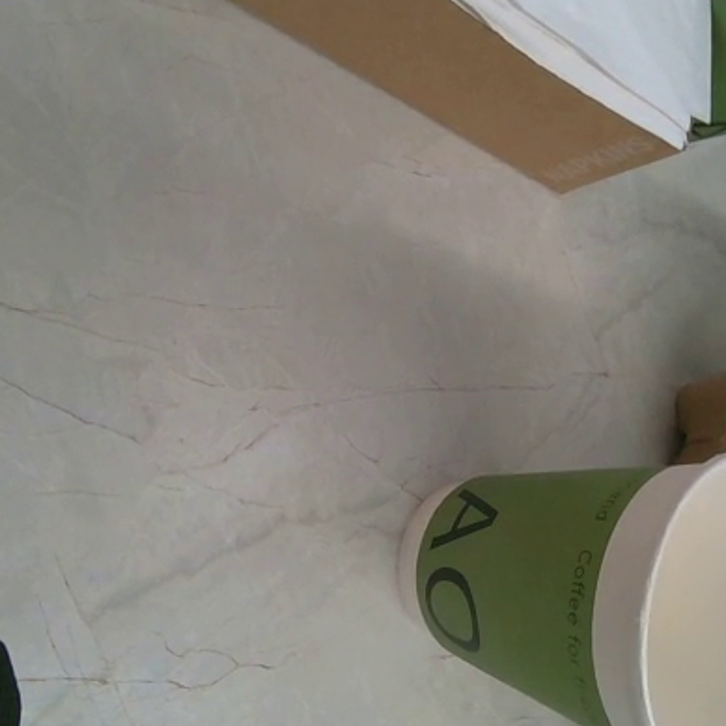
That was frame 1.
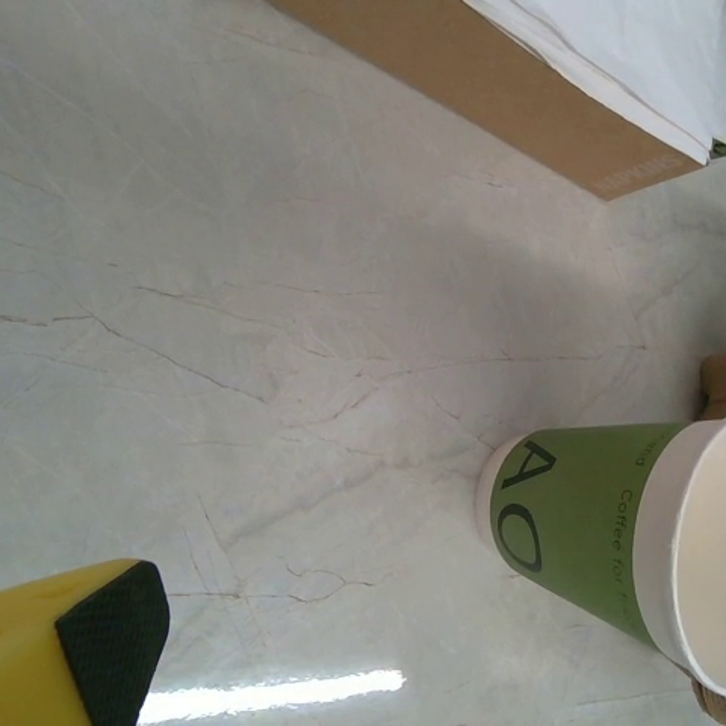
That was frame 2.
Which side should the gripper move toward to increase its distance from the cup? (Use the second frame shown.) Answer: left
